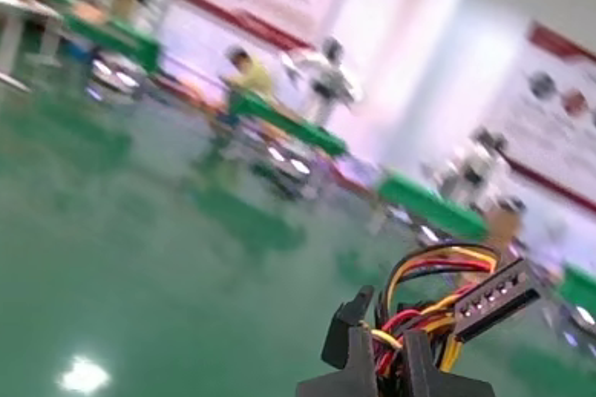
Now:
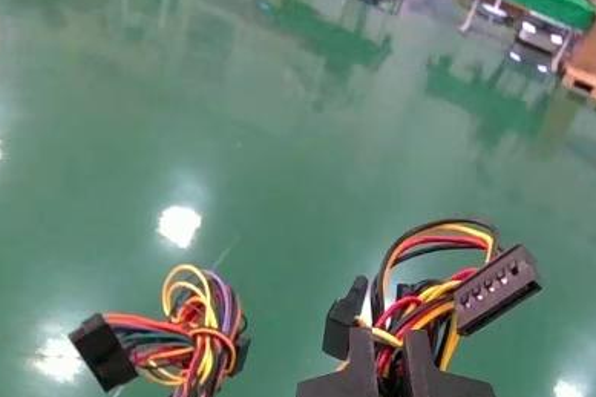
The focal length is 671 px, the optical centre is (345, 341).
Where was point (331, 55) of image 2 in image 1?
[250, 240]
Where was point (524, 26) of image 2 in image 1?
[426, 232]
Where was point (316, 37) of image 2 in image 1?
[237, 223]
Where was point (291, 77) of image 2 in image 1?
[209, 258]
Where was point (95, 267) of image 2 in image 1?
out of view
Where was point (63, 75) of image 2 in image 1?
out of view
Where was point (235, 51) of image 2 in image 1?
[158, 230]
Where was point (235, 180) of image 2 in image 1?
[140, 355]
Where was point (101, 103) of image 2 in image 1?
[18, 270]
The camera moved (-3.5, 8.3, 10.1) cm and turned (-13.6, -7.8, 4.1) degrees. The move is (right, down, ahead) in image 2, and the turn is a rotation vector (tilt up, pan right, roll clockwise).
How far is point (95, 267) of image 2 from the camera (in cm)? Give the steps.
Same point in image 1: out of view, so can't triangulate
Depth by eye ≈ 184.1 cm
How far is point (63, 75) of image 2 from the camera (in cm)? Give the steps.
Same point in image 1: out of view, so can't triangulate
Depth by eye ≈ 257.6 cm
